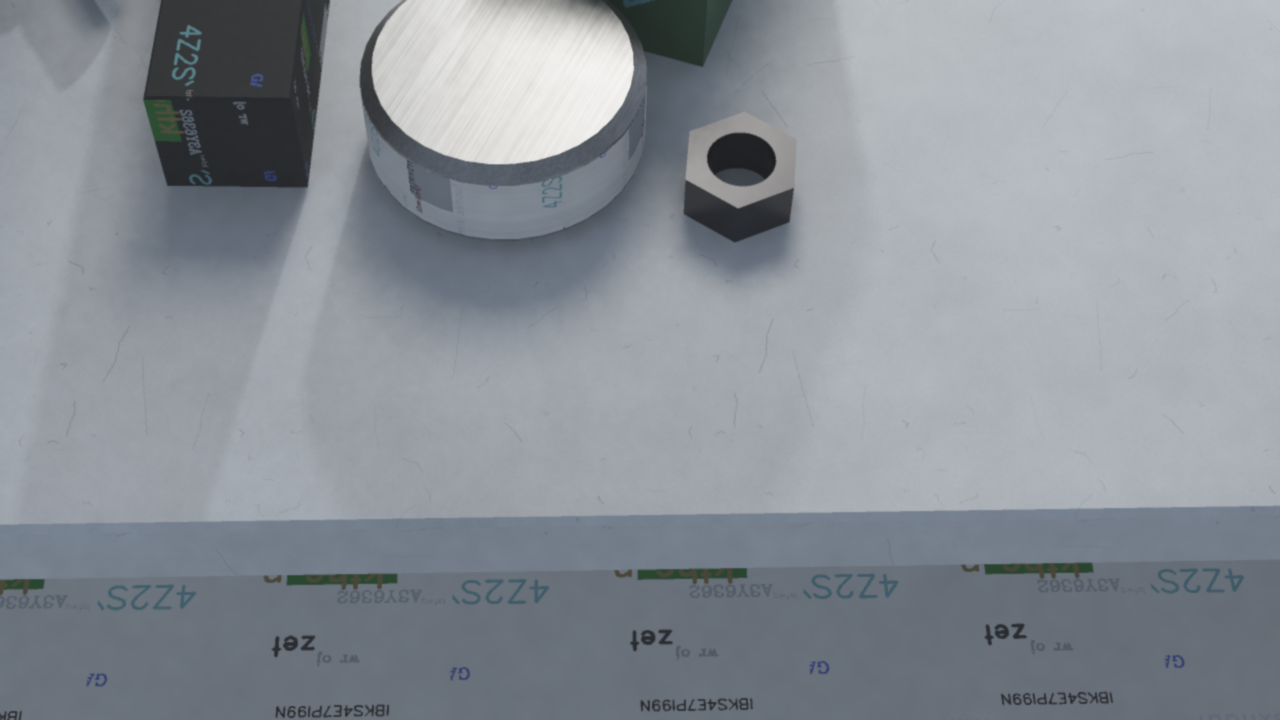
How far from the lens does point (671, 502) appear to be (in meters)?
0.557

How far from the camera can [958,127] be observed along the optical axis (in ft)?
2.076

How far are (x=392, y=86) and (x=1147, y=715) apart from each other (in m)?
1.031

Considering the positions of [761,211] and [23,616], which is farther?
[23,616]

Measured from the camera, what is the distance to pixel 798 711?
1460 mm

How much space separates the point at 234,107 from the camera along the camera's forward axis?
1.913ft

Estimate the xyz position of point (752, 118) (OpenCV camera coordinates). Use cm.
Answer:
(3.4, -7.3, 61.1)

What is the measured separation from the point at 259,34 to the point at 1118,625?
1062mm

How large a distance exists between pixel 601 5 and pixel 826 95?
0.079 m

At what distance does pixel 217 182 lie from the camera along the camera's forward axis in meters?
0.612

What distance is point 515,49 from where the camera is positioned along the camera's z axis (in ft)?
1.970

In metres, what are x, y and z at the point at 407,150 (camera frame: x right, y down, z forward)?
(-0.067, -0.060, 0.582)

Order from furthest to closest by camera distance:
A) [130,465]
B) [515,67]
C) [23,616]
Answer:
[23,616] → [515,67] → [130,465]

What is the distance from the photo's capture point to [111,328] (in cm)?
58.5

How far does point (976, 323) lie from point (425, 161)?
0.166 meters

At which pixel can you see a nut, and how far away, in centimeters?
(742, 152), 61.6 centimeters

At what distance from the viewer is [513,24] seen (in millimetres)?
606
